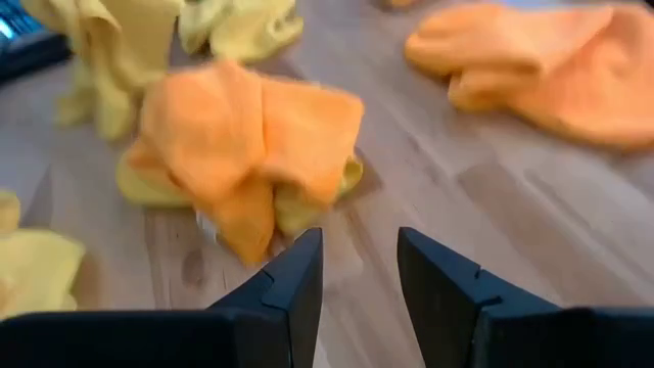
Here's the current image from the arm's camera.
- the mid-table towels located at column 245, row 153 left or right of hand: left
- the mid-table towels located at column 245, row 153 depth (inches): 8
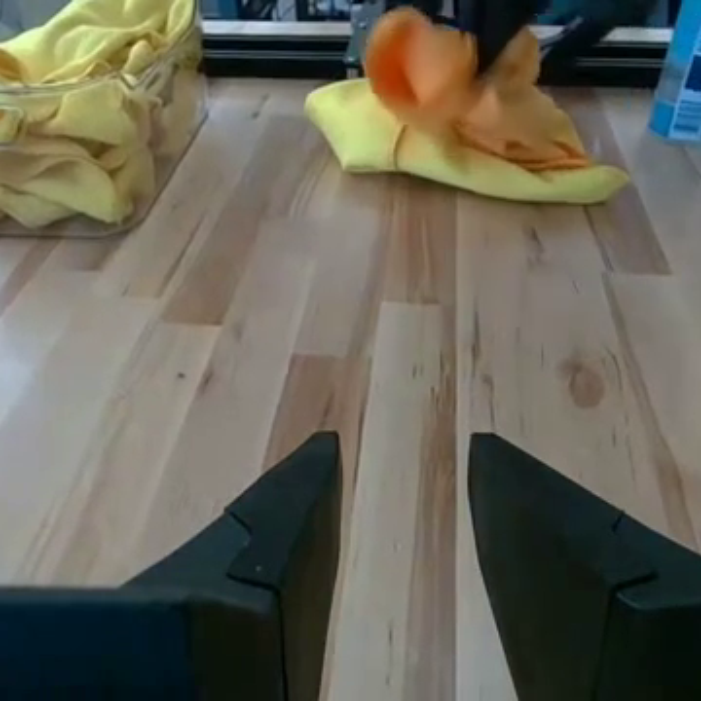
- the yellow towel located at column 478, row 160 left or right of hand: right
- the yellow towel located at column 478, row 160 depth (inches): 17
